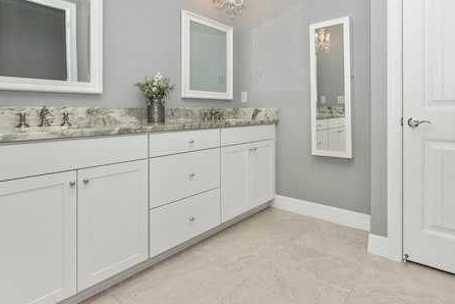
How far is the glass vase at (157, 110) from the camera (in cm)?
218.0
